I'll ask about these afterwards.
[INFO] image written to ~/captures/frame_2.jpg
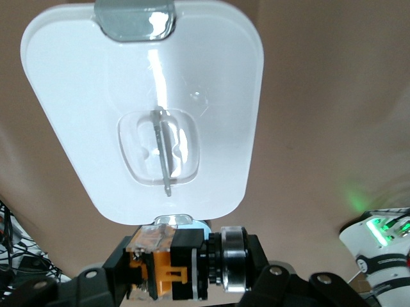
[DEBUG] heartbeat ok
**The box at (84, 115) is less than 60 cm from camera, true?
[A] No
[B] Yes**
B

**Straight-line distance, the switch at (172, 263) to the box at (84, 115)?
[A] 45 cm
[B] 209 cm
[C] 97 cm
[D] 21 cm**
D

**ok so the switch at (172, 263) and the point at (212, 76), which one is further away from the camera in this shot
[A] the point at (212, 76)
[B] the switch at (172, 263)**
A

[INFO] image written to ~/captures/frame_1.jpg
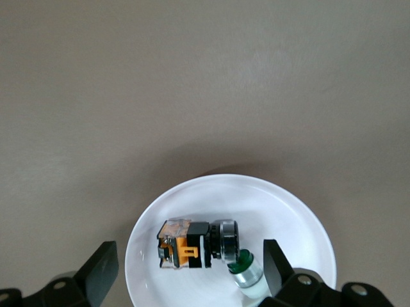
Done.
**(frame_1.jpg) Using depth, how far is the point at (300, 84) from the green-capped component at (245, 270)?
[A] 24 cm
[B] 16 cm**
B

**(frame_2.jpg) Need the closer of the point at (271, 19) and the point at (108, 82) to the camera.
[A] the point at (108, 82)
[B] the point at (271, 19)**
A

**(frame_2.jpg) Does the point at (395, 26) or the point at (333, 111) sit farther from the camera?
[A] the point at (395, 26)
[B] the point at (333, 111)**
B

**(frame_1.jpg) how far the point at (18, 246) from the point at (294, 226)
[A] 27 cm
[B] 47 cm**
A

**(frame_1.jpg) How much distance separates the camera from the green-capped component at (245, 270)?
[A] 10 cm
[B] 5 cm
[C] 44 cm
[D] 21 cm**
D

